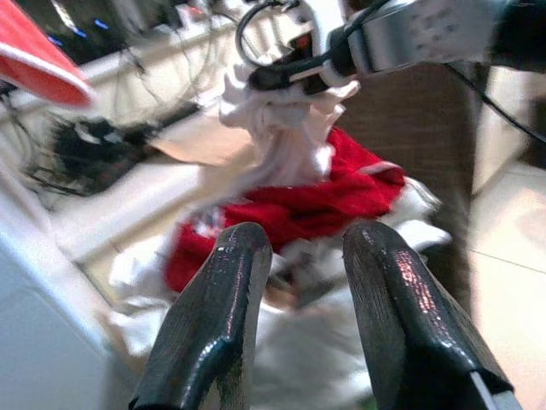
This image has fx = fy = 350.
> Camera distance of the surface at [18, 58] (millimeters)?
321 mm
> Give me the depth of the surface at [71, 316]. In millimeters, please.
328 mm
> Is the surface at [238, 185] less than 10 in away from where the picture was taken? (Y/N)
N
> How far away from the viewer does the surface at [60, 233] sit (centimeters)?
54.7 cm
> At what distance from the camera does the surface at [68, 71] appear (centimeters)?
36.1 cm
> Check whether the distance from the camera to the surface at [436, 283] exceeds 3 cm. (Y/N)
Y
